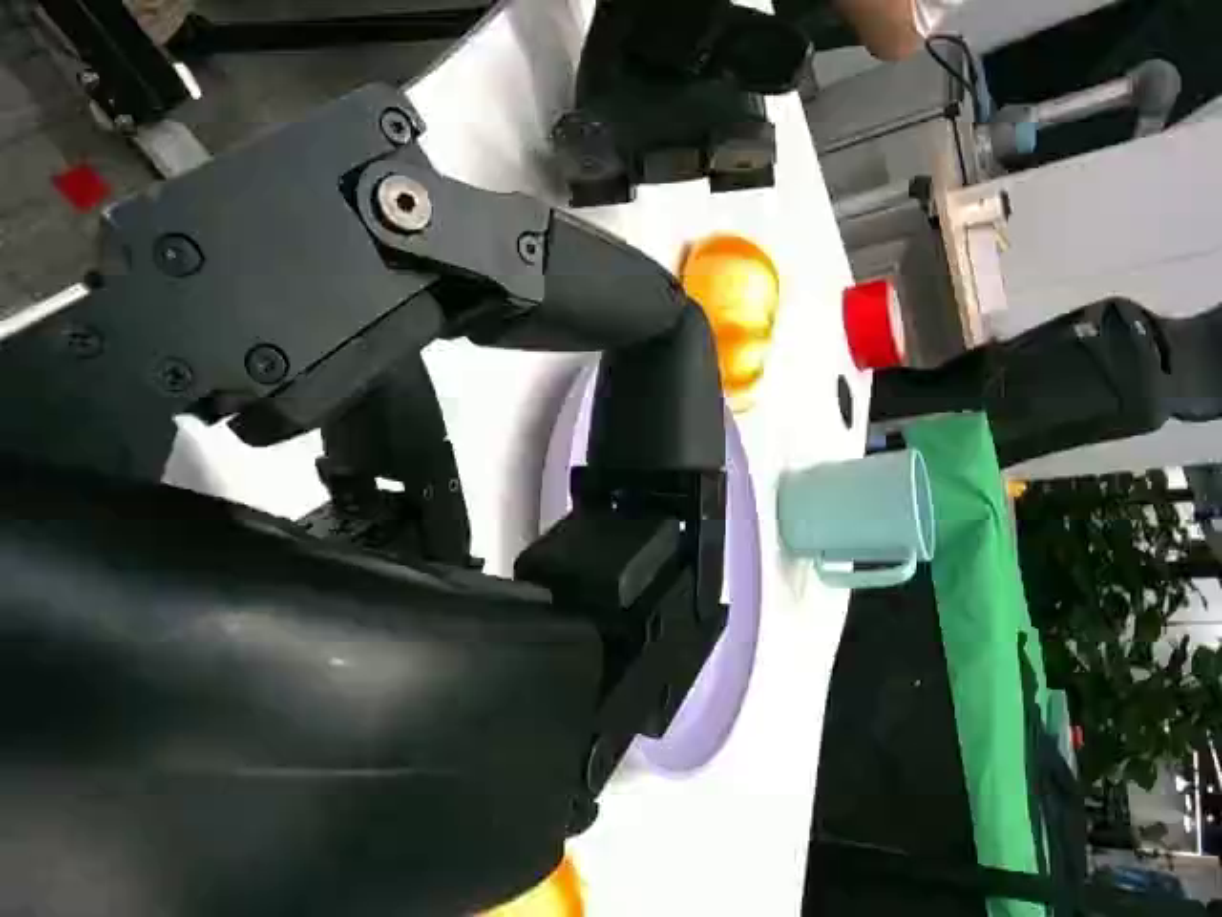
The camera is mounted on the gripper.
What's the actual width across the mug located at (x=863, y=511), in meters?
0.111 meters
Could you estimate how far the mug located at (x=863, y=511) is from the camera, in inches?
20.3 inches
